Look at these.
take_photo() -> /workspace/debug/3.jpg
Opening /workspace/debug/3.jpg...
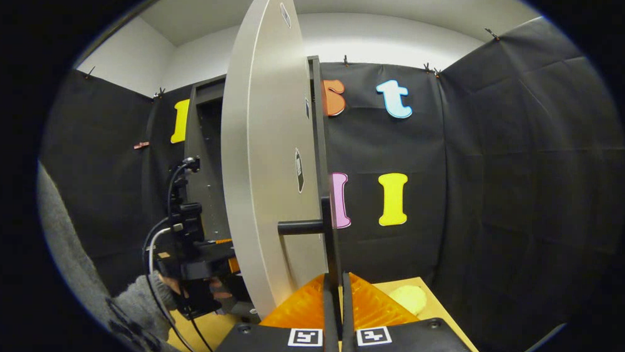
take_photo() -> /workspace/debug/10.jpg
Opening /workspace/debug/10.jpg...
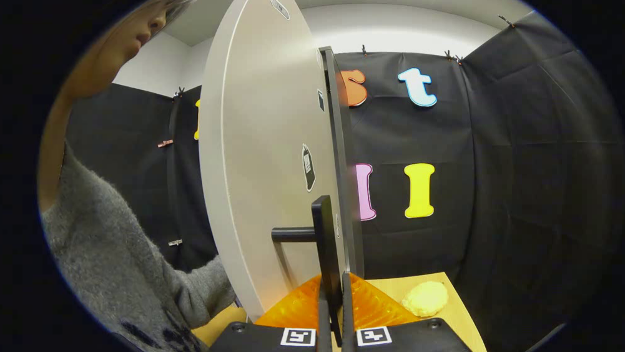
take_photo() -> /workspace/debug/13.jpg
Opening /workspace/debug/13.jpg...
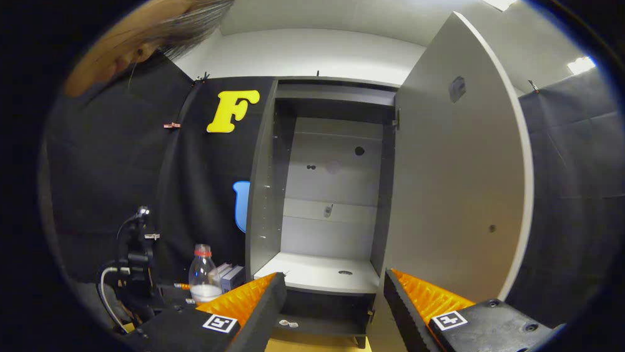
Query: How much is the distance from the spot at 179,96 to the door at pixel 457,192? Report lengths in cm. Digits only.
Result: 142.1
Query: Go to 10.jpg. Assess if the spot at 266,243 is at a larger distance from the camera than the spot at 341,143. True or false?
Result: False.
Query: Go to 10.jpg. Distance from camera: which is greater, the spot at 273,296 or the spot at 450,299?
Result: spot at 450,299
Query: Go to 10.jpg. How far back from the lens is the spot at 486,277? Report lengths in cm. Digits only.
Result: 55.4
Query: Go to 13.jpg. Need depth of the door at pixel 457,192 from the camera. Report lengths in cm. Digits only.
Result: 17.4
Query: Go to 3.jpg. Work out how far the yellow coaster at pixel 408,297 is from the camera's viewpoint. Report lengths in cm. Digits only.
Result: 43.4
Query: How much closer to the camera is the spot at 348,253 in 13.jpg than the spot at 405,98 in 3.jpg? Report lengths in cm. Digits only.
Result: 26.2
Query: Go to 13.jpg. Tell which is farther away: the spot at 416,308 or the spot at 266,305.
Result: spot at 266,305
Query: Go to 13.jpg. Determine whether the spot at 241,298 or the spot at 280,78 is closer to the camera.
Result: spot at 241,298
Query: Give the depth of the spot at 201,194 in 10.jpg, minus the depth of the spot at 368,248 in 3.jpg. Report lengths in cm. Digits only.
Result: 16.7
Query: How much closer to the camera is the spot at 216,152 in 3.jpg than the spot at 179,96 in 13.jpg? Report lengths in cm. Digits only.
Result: 39.3
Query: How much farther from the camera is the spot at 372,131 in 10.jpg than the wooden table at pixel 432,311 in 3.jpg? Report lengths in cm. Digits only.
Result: 42.2
